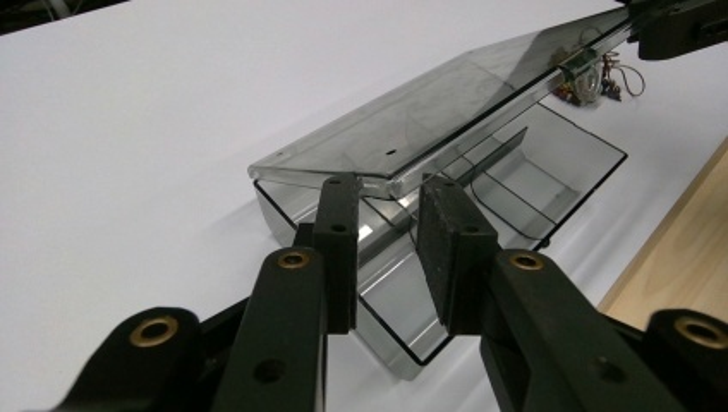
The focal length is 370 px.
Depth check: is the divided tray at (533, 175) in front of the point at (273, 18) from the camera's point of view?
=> yep
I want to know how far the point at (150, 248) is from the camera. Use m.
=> 0.219 m
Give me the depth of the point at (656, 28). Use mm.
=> 171 mm
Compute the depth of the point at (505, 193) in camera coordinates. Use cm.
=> 23.0 cm
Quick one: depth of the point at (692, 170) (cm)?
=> 27.6 cm
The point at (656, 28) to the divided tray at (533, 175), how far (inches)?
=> 4.5 in
